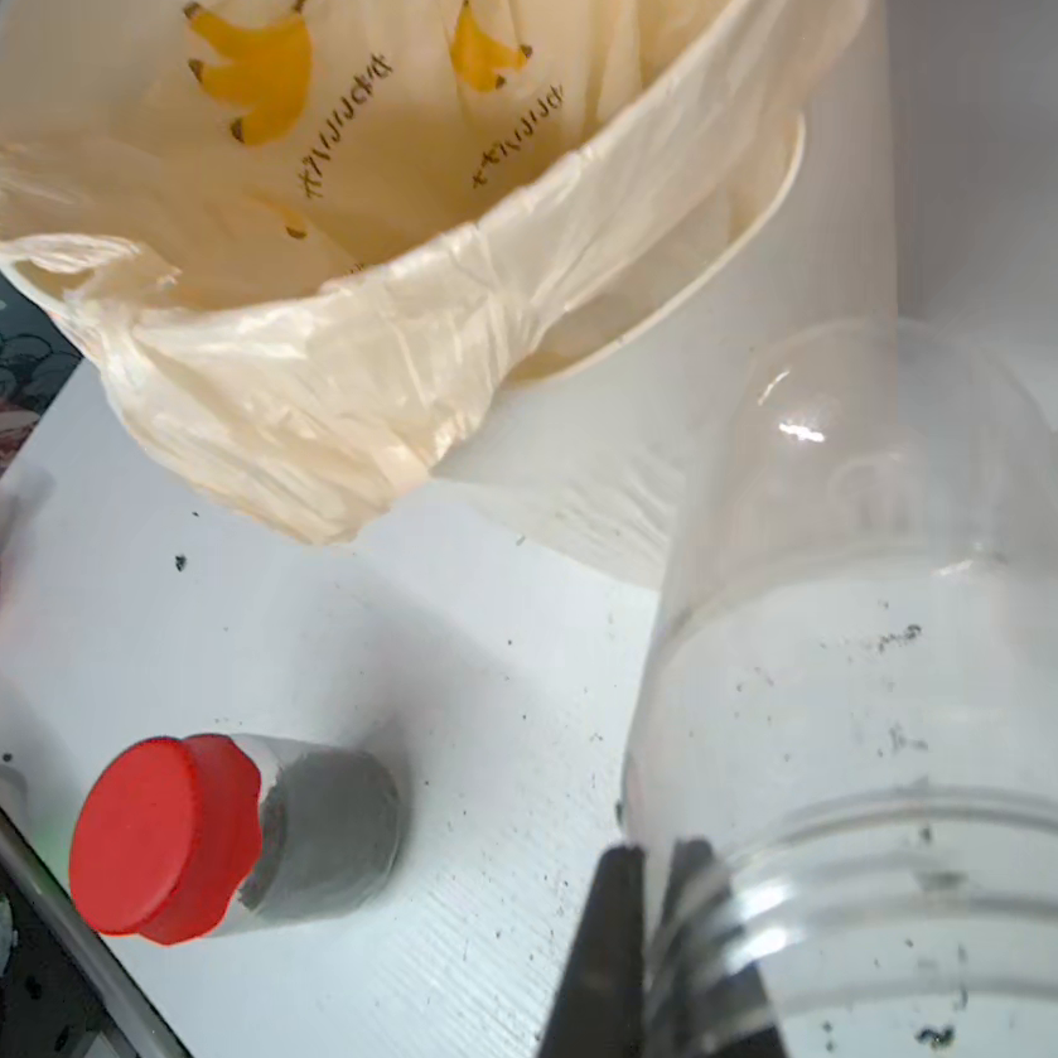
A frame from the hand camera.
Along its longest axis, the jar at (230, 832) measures fourteen centimetres.
